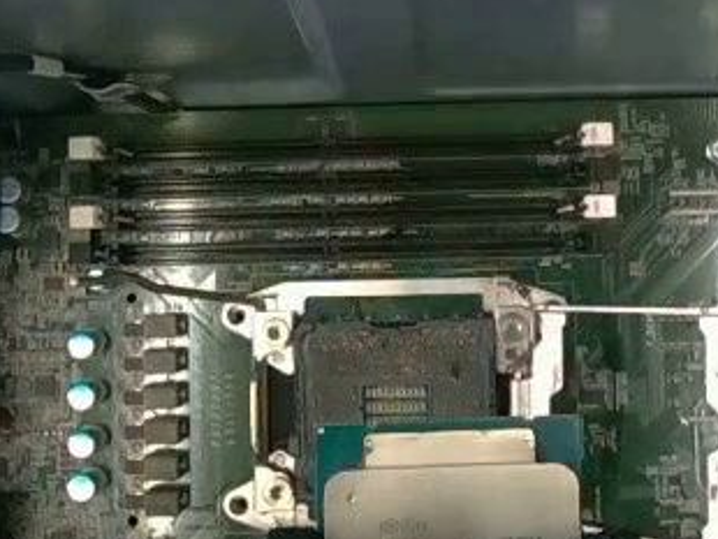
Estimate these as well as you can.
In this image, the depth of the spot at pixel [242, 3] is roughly 18.6 cm.
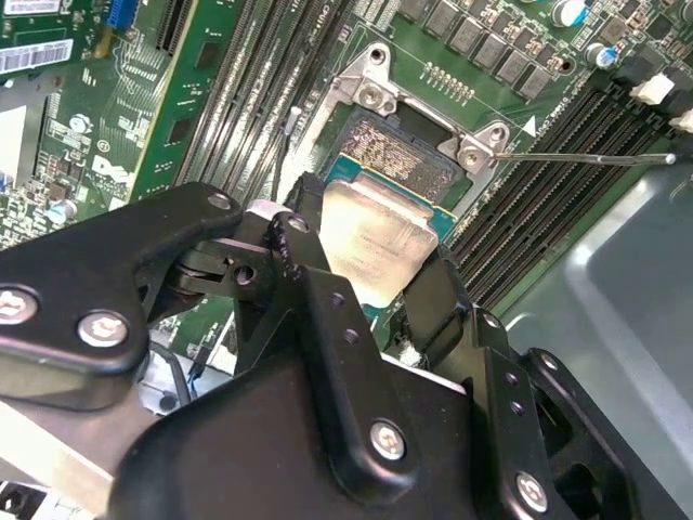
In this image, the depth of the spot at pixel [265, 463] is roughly 5.7 cm.
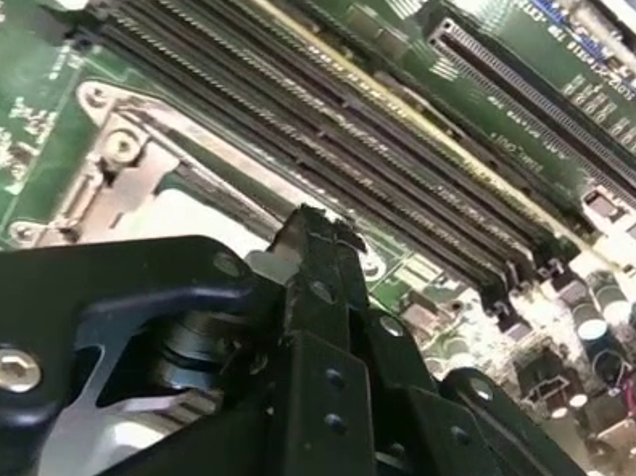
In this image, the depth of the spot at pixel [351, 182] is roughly 17.9 cm.
